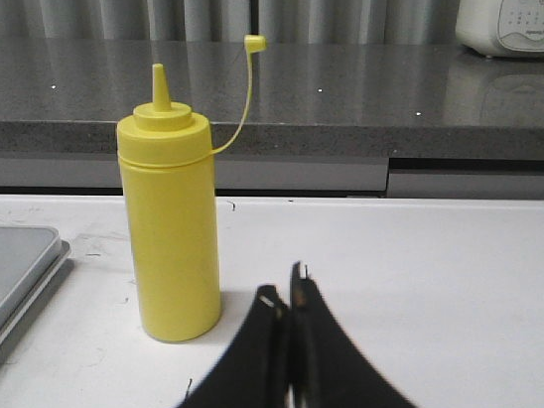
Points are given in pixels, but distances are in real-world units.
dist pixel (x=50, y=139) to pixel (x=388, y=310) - 16.6 inches.
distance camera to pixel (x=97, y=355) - 14.4 inches.
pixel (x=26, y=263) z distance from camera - 15.9 inches.
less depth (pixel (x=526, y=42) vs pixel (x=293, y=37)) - Pixel (x=526, y=42).
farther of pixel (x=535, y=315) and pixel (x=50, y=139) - Pixel (x=50, y=139).
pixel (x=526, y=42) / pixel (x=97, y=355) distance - 35.3 inches.
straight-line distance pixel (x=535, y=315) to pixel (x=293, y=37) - 35.4 inches.
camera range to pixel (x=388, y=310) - 16.3 inches.
